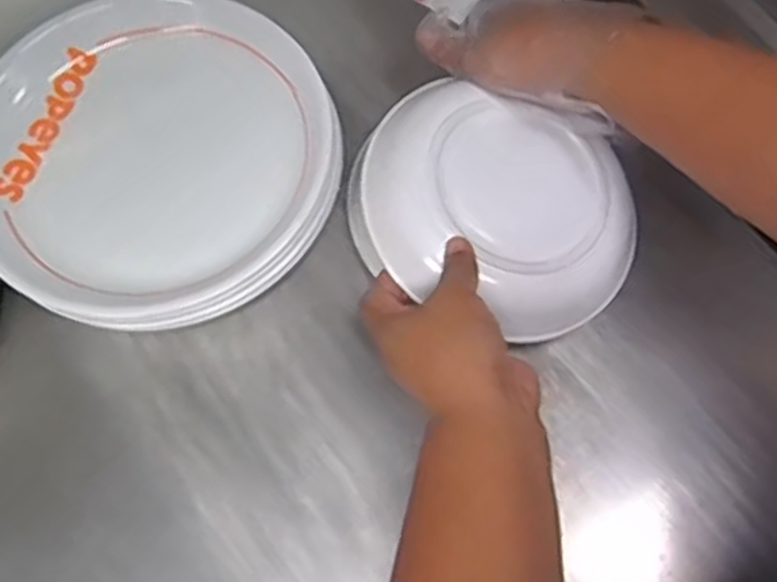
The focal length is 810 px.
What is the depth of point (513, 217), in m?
0.455
